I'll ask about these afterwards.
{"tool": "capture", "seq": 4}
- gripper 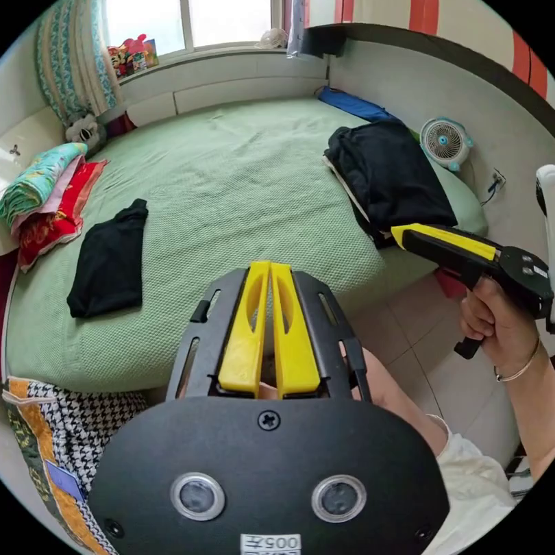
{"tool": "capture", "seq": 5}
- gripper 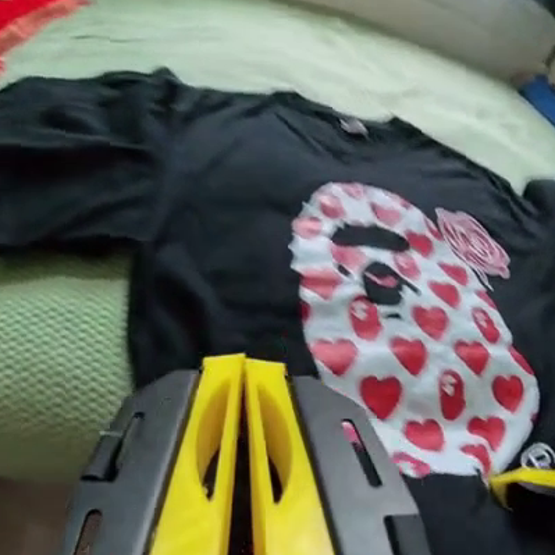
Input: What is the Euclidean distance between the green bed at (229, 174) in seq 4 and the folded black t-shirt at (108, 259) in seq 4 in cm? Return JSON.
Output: {"estimate_cm": 45.9}
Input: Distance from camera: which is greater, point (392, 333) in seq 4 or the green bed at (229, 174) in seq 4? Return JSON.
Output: {"estimate": "point (392, 333) in seq 4"}
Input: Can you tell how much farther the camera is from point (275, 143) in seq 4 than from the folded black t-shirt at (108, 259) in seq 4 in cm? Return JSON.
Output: {"estimate_cm": 31.8}
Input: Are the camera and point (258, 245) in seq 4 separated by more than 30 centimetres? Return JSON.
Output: {"estimate": true}
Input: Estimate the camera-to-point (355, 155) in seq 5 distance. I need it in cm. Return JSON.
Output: {"estimate_cm": 54.9}
